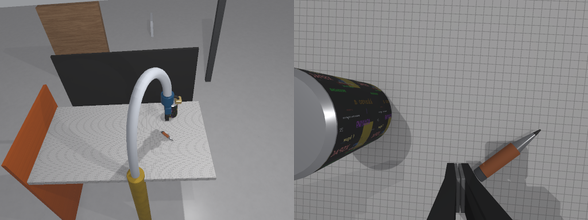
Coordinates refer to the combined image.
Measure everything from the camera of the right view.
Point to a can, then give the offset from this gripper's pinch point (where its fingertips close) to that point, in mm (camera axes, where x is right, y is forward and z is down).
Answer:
(334, 119), offset (-78, -24, -45)

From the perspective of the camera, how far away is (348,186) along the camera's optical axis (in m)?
0.222

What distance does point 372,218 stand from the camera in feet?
0.732

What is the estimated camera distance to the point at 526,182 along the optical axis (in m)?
0.210

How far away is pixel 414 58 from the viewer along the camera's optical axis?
20.9 centimetres

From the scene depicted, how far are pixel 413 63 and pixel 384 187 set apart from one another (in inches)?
6.26

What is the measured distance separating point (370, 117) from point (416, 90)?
2.87 inches

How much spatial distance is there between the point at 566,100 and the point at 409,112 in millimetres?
184

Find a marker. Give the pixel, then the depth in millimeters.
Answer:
(503,157), 194 millimeters

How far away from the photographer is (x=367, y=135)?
0.515 feet

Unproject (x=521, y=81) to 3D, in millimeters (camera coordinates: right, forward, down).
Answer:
(94, 204, -33)

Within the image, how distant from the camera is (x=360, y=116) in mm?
136

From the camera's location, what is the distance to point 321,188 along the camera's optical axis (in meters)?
0.225

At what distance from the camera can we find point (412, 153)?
21.6 cm

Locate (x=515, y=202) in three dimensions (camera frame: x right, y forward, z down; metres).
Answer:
(0.090, 0.212, 0.113)

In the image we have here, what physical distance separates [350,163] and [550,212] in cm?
25.3
